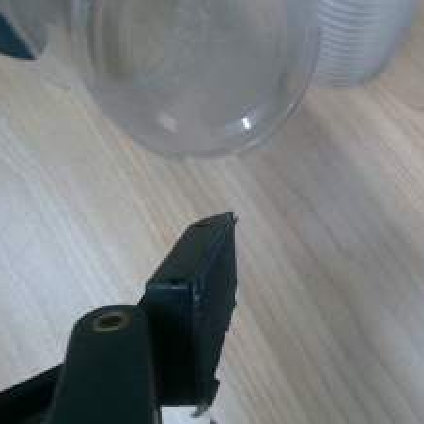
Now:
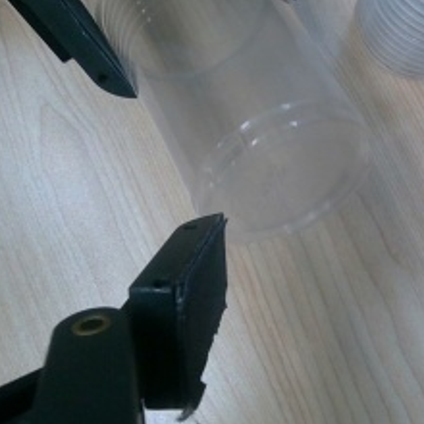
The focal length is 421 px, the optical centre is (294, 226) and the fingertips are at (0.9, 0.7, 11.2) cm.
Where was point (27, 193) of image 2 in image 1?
out of view
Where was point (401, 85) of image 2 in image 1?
[328, 95]
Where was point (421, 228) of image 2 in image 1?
[367, 223]
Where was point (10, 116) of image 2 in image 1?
out of view
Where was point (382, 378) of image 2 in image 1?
[352, 376]
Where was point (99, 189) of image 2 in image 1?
[44, 226]
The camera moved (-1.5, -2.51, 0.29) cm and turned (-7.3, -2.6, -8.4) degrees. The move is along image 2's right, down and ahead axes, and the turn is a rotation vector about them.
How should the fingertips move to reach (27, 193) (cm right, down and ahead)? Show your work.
Match in image 1: out of view, so can't triangulate
Depth by eye ≈ 20.1 cm
Right of the camera = (x − centre x) × depth ÷ focal length = (27 − 294) × 20.1 ÷ 421 = -12.7 cm
Down from the camera = (y − centre y) × depth ÷ focal length = (193 − 226) × 20.1 ÷ 421 = -1.6 cm
From the fingertips = (right, down, depth) − fingertips = (-12.7, -1.6, 20.1) − (0.9, 0.7, 11.2) = (-13.6, -2.3, 8.9) cm
Between the fingers? no
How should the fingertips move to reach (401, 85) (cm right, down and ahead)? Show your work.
Match in image 1: (328, 95)
Lens distortion: small
With the camera's turn undone = (328, 95) rotated by (7.3, 2.6, 8.4) degrees = (373, 41)
Disparity in y = 41 − 85 = -44 px
Pixels from centre = 41 − 226 = -185 px
Depth = (focal length × move down − pixels from centre × move ahead) ÷ disparity = (421 × (-2.51) − (-185) × 0.29) ÷ (-44) = (-1056.71 − (-53.65)) ÷ (-44) = -1003.06 ÷ (-44) = 22.8 cm
Right of the camera = (x − centre x) × depth ÷ focal length = (401 − 294) × 22.8 ÷ 421 = 5.8 cm
Down from the camera = (y − centre y) × depth ÷ focal length = (85 − 226) × 22.8 ÷ 421 = -7.6 cm
From the fingertips = (right, down, depth) − fingertips = (5.8, -7.6, 22.8) − (0.9, 0.7, 11.2) = (4.9, -8.3, 11.6) cm
Between the fingers? no
